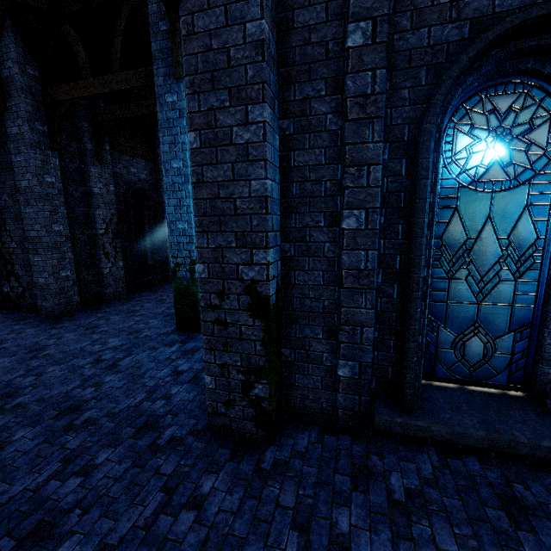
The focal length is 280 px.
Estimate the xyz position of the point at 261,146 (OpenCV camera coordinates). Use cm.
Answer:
(-16, -141, 301)

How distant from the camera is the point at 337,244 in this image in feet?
11.4

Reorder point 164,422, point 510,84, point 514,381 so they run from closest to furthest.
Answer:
1. point 510,84
2. point 514,381
3. point 164,422

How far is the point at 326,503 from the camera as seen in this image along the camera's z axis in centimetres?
290

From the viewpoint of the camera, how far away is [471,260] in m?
3.44

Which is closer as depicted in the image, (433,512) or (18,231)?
(433,512)

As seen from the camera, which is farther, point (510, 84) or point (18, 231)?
point (18, 231)

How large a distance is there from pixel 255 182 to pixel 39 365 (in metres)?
6.37

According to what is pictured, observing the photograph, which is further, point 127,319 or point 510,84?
point 127,319

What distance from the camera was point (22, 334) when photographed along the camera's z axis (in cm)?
769

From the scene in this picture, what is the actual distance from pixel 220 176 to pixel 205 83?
1010 mm

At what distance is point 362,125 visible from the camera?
10.1 feet

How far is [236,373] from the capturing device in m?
3.63

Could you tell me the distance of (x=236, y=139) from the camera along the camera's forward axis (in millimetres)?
3074

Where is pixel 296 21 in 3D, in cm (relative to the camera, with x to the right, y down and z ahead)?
(24, -290, 315)

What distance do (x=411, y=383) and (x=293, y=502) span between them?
6.05 ft

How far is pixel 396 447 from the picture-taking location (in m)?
3.61

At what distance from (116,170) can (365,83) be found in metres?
11.3

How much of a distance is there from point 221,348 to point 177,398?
186 centimetres

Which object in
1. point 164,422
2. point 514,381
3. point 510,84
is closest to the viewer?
point 510,84

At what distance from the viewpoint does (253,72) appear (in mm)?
2898

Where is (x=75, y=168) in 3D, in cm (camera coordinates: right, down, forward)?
(-699, -374, 962)

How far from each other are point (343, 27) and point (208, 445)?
5.31m
